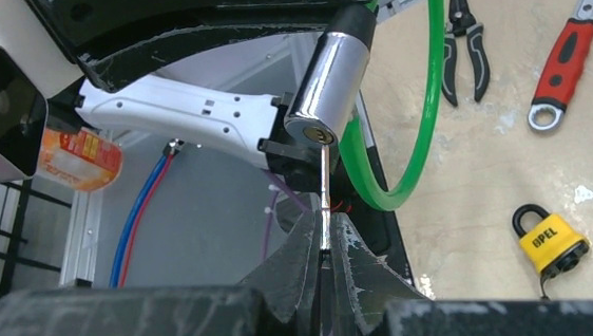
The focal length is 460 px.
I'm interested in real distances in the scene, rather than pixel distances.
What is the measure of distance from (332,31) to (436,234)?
347 millimetres

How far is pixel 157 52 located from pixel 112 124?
1.009 feet

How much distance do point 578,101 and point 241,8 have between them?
396 mm

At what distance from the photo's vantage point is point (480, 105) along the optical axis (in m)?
0.495

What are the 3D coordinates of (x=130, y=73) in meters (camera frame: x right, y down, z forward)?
(-0.070, -0.040, 0.199)

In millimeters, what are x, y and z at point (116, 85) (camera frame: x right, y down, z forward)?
(-76, -36, 200)

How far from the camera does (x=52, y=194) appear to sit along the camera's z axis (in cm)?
257.1

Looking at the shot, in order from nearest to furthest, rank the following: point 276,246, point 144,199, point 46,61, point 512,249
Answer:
point 46,61, point 512,249, point 276,246, point 144,199

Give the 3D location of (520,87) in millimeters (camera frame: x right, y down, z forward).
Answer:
(244, -87, 475)

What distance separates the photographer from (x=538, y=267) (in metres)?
0.377

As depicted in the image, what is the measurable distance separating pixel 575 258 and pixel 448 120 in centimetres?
20.1

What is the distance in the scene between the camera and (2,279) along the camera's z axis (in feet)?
7.909

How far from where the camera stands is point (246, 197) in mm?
635

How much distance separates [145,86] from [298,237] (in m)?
0.388

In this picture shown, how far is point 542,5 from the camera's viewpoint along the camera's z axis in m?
0.497

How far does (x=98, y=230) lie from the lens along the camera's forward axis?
0.798m

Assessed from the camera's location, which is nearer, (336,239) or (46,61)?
(336,239)

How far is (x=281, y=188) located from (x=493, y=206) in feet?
0.834

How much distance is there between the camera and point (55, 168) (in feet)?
2.492

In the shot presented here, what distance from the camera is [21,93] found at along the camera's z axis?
0.614 ft

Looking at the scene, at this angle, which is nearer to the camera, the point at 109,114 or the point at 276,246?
the point at 109,114

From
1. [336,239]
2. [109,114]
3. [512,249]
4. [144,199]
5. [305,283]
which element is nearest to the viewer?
[305,283]

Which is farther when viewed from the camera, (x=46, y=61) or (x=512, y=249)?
(x=512, y=249)
